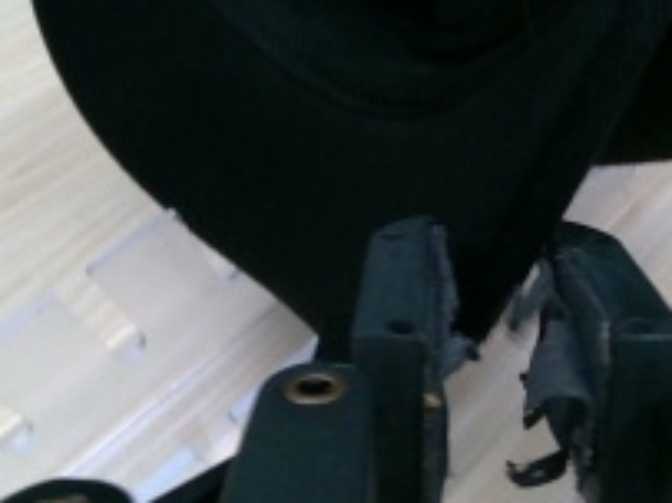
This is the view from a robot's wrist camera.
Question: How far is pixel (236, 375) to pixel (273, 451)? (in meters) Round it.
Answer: About 0.19 m

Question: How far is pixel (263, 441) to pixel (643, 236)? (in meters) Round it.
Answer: About 0.23 m

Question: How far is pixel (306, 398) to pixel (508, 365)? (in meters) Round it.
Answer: About 0.18 m

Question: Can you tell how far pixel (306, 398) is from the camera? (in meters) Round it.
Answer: About 0.07 m

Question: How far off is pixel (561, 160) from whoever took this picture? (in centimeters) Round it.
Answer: About 9 cm

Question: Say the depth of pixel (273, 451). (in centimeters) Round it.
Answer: About 6 cm

